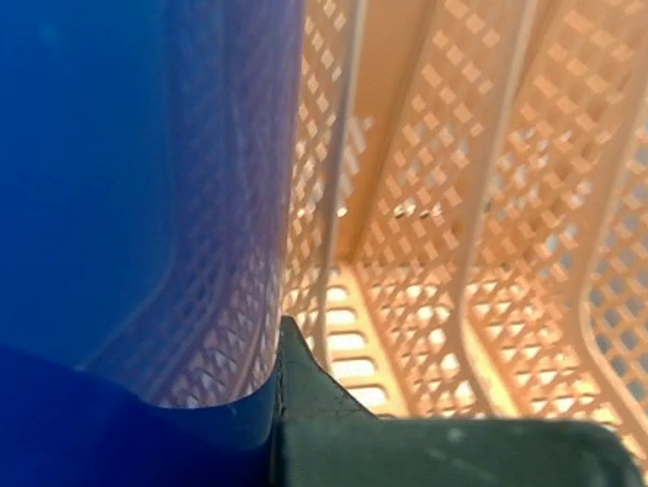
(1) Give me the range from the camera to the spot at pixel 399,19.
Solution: 35.0cm
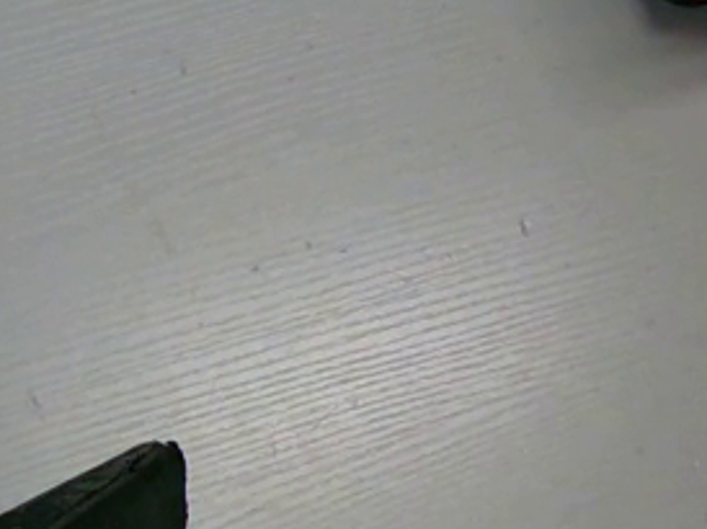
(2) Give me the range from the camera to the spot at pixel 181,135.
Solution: 35.0cm
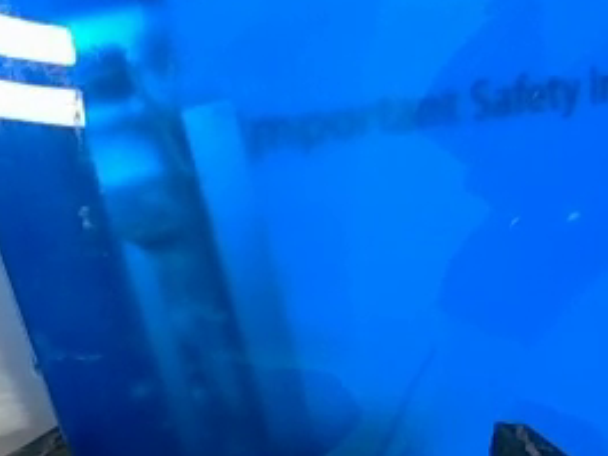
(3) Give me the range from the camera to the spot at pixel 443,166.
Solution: 16.5cm
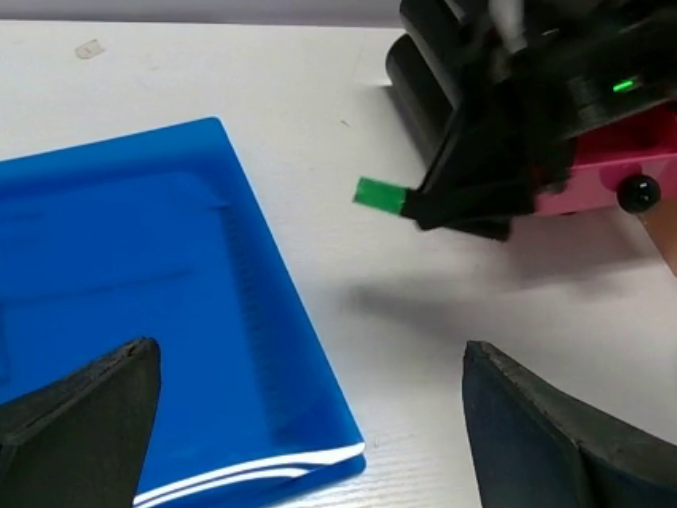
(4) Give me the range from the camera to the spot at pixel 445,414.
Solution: 43.7cm
